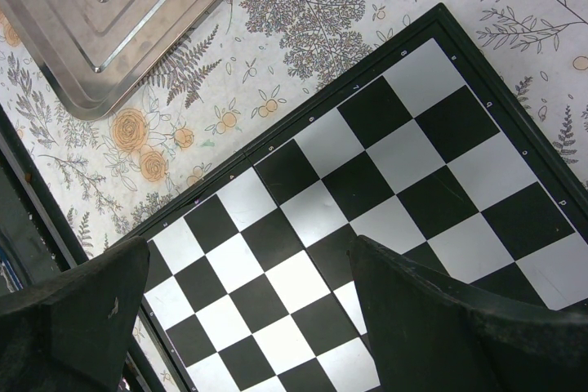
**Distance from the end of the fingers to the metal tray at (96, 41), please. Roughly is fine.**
28 centimeters

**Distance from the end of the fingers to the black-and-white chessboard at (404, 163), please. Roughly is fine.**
14 centimeters

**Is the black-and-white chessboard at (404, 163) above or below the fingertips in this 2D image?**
above

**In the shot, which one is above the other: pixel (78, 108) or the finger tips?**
pixel (78, 108)

